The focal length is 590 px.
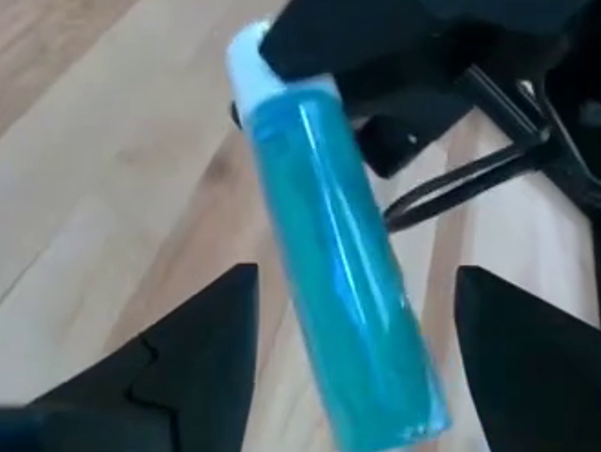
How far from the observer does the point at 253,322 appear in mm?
97

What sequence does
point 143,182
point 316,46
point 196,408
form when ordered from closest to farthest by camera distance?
point 196,408, point 316,46, point 143,182

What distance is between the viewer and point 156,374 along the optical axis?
0.066m

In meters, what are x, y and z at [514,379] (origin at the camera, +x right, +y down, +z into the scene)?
(0.029, 0.021, 0.083)

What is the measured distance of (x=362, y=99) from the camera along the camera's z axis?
0.525ft

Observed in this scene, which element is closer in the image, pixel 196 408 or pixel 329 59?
pixel 196 408

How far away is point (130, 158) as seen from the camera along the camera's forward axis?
0.983 feet

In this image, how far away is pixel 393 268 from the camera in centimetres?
11.2

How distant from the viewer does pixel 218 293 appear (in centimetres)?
9.2

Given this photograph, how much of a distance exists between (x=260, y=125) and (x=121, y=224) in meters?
0.179

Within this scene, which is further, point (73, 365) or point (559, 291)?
point (559, 291)

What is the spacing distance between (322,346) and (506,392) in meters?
0.033

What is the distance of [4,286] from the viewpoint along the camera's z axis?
0.239m

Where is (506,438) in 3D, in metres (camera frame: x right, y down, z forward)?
(0.030, 0.030, 0.087)

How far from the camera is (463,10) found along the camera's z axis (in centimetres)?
13.1

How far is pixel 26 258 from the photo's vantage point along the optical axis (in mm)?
248

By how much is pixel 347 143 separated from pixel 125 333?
0.588 ft

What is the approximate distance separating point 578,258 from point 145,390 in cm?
60.8

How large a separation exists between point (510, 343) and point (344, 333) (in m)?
0.030

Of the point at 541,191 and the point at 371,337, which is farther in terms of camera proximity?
the point at 541,191

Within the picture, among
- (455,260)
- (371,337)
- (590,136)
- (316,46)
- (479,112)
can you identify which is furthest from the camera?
(479,112)

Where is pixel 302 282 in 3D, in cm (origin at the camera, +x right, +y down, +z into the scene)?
(0.0, 1.0, 11.1)

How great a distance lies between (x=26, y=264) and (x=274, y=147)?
0.560 feet
